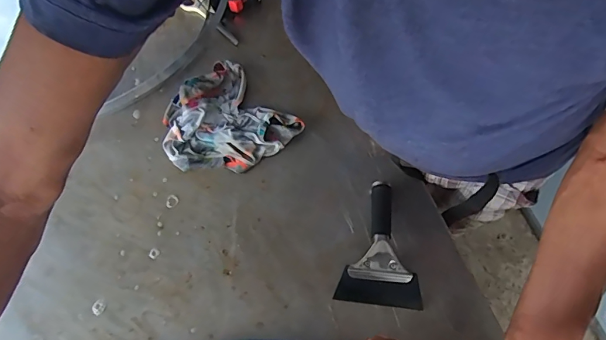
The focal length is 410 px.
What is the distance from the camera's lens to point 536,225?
136.4 cm

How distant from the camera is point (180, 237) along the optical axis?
614mm

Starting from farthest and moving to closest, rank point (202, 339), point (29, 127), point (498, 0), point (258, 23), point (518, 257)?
point (518, 257) → point (258, 23) → point (202, 339) → point (29, 127) → point (498, 0)

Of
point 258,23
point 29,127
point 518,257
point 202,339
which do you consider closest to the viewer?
point 29,127

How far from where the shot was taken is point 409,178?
65.0cm

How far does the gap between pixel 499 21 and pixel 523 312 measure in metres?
0.314

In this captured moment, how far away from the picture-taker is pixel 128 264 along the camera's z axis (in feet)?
1.976

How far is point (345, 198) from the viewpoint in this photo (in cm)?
63.2

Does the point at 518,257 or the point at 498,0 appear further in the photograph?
the point at 518,257

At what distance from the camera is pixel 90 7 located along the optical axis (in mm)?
231

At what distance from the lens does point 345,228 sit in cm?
61.2

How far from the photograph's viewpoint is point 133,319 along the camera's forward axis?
1.859 ft

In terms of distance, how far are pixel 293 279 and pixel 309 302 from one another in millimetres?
39

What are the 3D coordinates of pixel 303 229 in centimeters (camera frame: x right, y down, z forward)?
(0.0, 9.0, 60.7)

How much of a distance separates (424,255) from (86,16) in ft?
1.783

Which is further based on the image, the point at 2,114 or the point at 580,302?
the point at 580,302

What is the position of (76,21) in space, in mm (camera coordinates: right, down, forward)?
(-132, -86, 236)

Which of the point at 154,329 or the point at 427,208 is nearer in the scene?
the point at 154,329

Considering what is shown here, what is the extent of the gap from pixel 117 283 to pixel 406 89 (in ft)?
1.606

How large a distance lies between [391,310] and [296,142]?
0.968 ft

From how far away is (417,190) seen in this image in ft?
2.128

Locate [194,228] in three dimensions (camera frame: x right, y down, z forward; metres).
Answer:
(-0.166, 0.090, 0.618)

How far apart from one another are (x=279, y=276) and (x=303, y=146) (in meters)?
0.210
